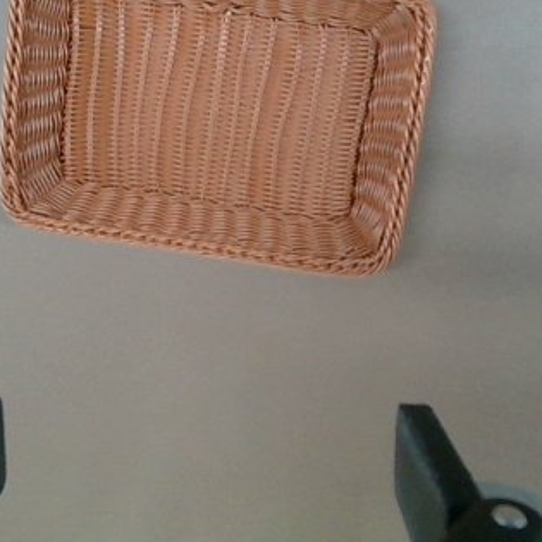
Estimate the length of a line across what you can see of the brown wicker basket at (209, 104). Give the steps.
Physical size ≈ 34.4 cm
Opposite edges: (5, 73), (419, 136)
Size in pixels = √((419 − 5)² + (136 − 73)²) = 419 px
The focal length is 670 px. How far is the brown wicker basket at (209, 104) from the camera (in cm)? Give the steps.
Depth = focal length × physical size / size in pixels = 670 × 34.4 / 419 = 55.0 cm
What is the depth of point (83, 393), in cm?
66.2
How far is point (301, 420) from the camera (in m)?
0.660
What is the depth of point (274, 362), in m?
0.651
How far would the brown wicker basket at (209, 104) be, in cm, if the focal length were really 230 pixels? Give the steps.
Depth = focal length × physical size / size in pixels = 230 × 34.4 / 419 = 18.9 cm
